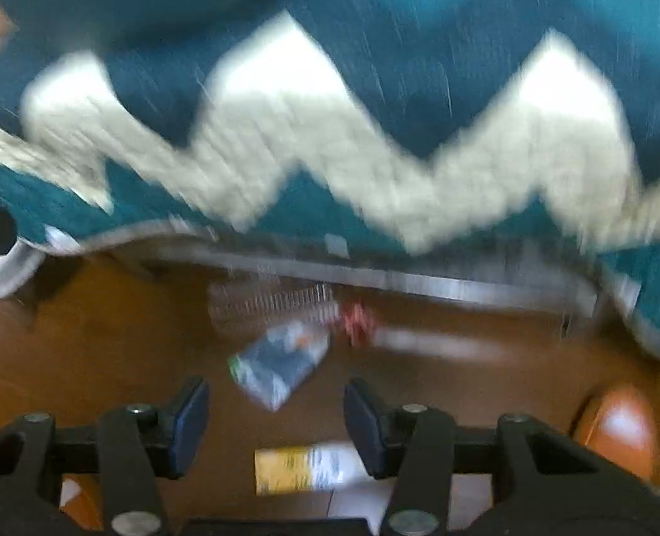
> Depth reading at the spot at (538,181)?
approx. 0.247m
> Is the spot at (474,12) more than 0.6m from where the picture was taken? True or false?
false
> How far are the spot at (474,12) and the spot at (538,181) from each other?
approx. 0.102m
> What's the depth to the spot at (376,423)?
approx. 0.102m
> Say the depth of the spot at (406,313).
approx. 0.561m
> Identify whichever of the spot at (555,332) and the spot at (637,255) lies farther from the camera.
the spot at (555,332)
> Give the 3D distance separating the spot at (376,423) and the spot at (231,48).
approx. 0.220m
